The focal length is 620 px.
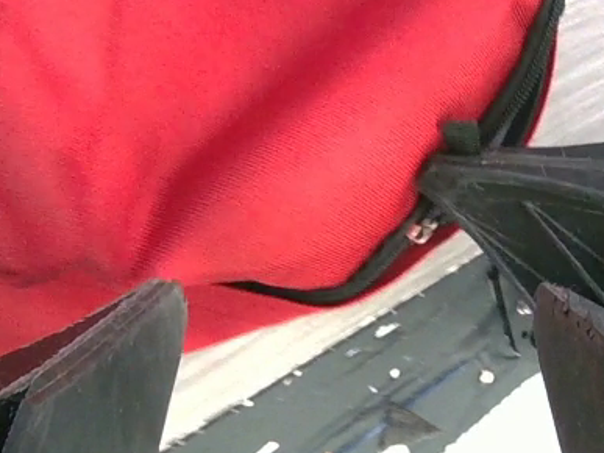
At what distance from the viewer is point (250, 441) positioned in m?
0.32

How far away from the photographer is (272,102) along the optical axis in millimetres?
200

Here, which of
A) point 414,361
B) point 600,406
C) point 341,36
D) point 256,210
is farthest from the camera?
point 414,361

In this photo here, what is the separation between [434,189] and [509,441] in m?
0.29

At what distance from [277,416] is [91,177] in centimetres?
18.1

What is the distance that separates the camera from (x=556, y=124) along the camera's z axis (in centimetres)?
41.7

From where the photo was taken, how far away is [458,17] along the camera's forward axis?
7.63 inches

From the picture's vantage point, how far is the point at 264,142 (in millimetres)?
187

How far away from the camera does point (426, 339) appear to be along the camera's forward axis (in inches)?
14.67

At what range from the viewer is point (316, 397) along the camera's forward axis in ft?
1.10

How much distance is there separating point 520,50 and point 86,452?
0.18 metres

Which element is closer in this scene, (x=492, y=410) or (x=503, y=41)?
(x=503, y=41)

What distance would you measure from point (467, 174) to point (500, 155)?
0.042 ft

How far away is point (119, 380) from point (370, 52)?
12.8 cm

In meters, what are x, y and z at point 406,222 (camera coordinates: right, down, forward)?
(0.036, -0.001, 0.208)

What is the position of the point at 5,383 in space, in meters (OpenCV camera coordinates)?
(-0.041, 0.022, 0.090)

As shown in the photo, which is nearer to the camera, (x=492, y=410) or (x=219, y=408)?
(x=219, y=408)

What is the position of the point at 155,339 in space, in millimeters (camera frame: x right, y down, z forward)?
(-30, 24, 133)

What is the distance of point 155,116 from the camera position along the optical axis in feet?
0.66

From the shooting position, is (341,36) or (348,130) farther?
(341,36)

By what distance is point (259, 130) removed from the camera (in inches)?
7.55

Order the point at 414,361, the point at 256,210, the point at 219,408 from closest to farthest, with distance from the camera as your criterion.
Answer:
the point at 256,210, the point at 219,408, the point at 414,361

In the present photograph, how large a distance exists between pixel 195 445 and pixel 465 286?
18.9 centimetres
